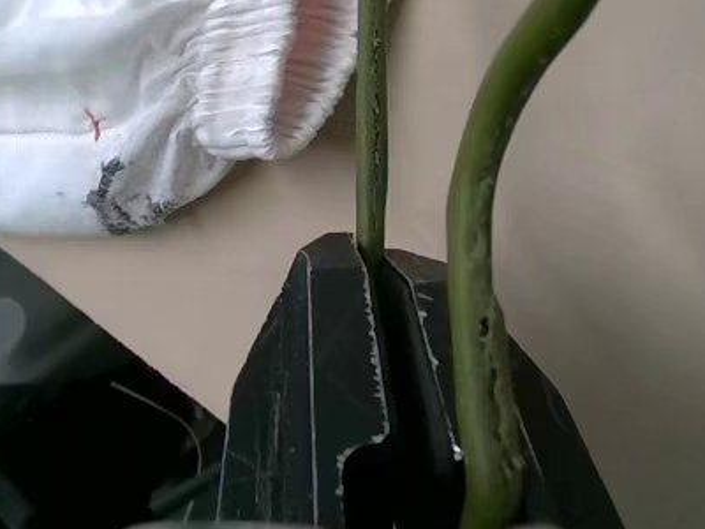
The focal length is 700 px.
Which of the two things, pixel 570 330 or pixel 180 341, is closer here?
pixel 570 330

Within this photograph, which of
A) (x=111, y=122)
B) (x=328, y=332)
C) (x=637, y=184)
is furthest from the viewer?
(x=111, y=122)

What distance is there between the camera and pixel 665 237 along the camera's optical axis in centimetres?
11.7

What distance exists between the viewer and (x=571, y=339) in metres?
0.12

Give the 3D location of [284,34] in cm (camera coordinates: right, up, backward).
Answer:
(-1.3, 4.3, -12.7)

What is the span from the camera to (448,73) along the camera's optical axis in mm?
133

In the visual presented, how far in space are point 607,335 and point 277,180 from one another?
74mm

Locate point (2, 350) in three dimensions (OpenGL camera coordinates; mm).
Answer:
(-204, -50, -399)

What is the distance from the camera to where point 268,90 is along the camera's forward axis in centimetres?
12.9

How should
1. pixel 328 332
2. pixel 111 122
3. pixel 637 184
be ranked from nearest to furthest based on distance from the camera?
pixel 328 332, pixel 637 184, pixel 111 122

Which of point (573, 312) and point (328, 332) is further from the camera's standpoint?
point (573, 312)

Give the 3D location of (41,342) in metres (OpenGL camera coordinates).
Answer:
(-0.185, -0.047, -0.409)

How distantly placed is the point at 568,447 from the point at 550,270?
6.6 cm

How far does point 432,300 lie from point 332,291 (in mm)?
10

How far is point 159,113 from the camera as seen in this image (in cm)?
14.7

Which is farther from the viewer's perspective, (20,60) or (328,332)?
(20,60)

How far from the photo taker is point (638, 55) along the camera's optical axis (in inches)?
4.66

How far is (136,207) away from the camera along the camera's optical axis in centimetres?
15.9

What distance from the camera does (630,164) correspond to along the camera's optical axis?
11.9 centimetres

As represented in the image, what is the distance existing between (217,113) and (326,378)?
8.9 centimetres

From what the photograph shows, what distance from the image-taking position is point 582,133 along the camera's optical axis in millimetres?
123
